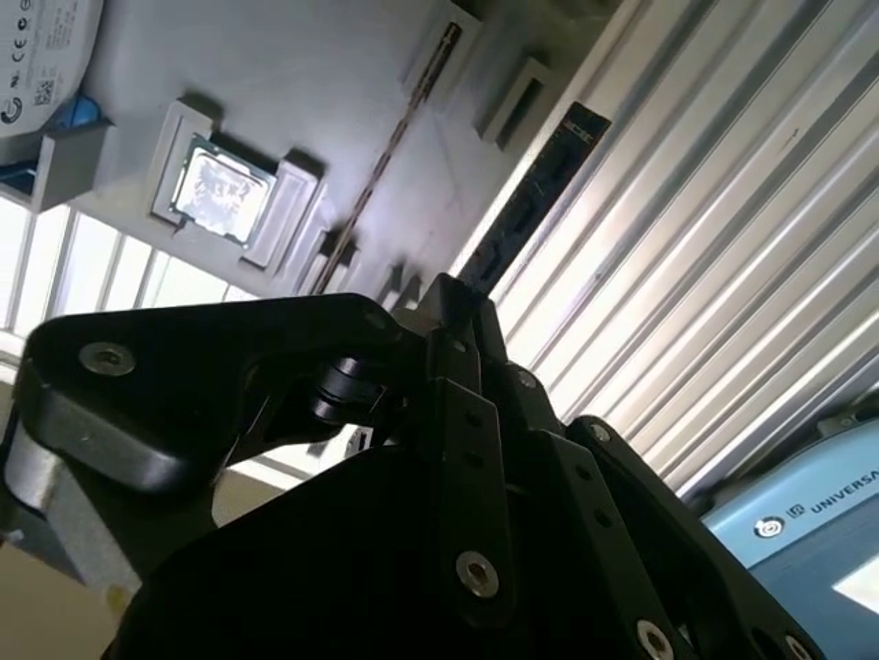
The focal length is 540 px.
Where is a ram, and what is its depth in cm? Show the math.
Pixel: (536, 193)
Edge pixels: (516, 188), (549, 211)
Apparent size = sqrt((549 - 516)^2 + (211 - 188)^2) = 40 px
True size ≈ 1.1 cm
Distance = focal length * true size / apparent size = 540 * 1.1 / 40 = 14.8 cm
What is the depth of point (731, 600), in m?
0.079
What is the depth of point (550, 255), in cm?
26.8
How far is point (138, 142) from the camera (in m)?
0.232
